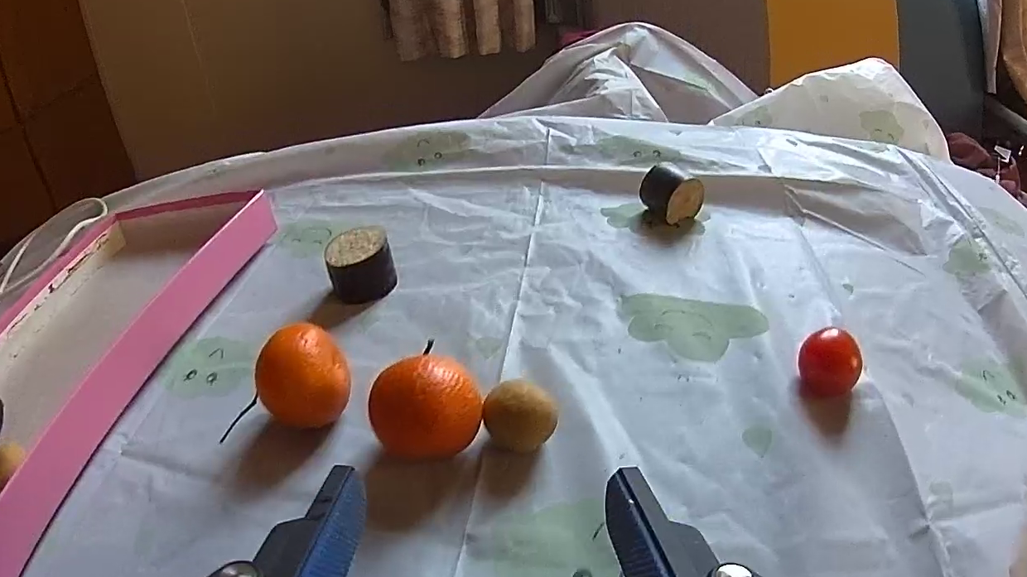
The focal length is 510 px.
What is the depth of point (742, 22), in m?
0.79
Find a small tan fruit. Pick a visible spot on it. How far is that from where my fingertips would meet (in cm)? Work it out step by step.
Where the fingertips would meet: at (487, 482), depth ≈ 12.9 cm
Small tan fruit: at (518, 408), depth ≈ 16.7 cm
Ahead = object depth − fingertip depth = 16.7 − 12.9 = 3.8 cm
Right of the fingertips ≈ 1.0 cm
Down from the fingertips ≈ -1.5 cm
Distance = √(ahead² + right² + down²) = √(3.8² + 1.0² + (-1.5)²) = 4.2 cm
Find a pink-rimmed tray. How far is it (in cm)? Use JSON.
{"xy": [80, 341], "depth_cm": 25.7}
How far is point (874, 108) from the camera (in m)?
0.44
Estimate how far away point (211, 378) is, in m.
0.22
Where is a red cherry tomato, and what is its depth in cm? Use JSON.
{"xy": [830, 363], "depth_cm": 16.8}
